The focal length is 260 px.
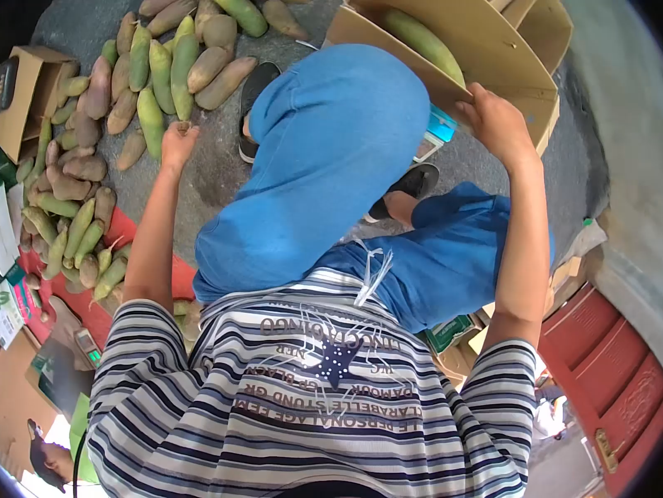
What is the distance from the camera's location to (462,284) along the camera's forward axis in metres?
0.334

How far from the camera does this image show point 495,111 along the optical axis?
21.7 cm

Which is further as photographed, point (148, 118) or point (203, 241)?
point (148, 118)

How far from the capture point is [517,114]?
21.2cm

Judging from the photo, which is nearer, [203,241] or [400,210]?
[203,241]

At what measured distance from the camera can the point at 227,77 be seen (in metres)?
0.428

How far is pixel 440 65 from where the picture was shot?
32.5 cm

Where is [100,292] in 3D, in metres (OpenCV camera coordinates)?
(-0.732, 0.147, 0.555)

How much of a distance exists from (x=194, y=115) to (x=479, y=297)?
27.63 inches

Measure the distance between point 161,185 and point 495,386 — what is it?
517 mm

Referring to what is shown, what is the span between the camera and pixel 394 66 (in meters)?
0.142

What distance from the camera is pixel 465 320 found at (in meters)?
0.645

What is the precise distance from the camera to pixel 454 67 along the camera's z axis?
0.328 metres

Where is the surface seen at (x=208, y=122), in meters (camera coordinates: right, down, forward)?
(-0.300, -0.311, 0.518)

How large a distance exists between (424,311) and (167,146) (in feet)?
1.705

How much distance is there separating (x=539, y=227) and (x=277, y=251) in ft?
0.982

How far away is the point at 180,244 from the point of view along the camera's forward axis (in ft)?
2.193

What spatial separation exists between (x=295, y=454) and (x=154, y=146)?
2.149 ft

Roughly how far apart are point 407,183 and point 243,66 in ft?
1.577

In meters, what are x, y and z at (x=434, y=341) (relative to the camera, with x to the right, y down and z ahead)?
(0.308, 0.276, 0.683)
